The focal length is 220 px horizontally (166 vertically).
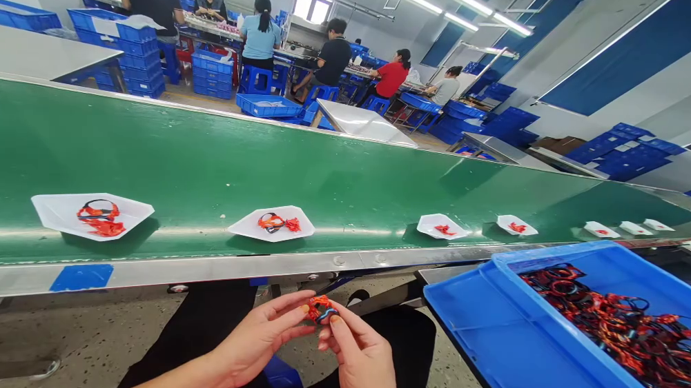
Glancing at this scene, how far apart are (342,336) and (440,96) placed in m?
4.85

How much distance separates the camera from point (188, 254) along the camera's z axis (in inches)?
9.79

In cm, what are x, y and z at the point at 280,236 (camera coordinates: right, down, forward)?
(-10.5, 9.1, 32.8)

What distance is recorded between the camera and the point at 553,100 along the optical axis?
7.51 m

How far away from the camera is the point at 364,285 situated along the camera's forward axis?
113.2cm

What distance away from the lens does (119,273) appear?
0.627ft

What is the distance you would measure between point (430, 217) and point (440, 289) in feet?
0.77

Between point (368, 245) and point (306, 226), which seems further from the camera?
point (368, 245)

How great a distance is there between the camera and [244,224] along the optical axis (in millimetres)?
301

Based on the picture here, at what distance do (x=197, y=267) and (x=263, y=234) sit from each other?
10.9cm

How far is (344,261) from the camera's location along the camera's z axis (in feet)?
1.10

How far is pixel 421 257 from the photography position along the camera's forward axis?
0.43m

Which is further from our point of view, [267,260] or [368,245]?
[368,245]

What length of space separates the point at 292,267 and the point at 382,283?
1107 millimetres

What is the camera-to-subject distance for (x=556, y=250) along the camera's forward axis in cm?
38.1

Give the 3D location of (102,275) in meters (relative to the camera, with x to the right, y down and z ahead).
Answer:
(-0.272, 0.121, 0.182)

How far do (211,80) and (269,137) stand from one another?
2.61 meters

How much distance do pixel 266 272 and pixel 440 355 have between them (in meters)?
0.40

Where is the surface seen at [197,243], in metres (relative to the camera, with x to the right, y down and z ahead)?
(-0.211, 0.094, 0.266)

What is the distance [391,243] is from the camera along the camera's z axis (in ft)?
1.42
